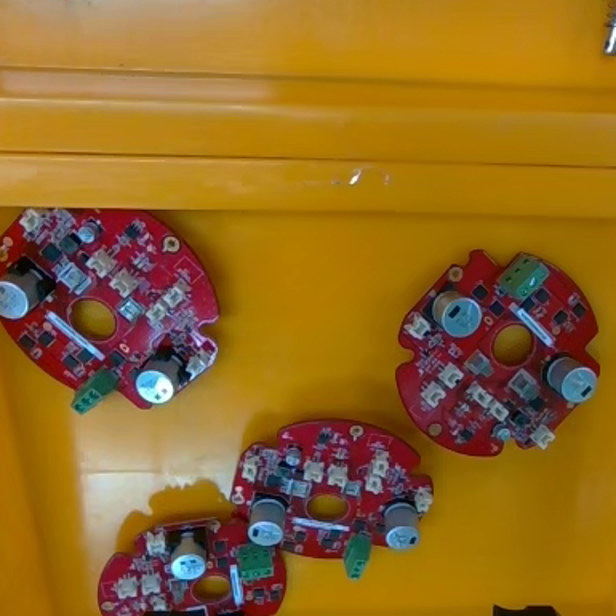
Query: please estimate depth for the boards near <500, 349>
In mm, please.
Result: 276
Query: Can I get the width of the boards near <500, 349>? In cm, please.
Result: 9.0
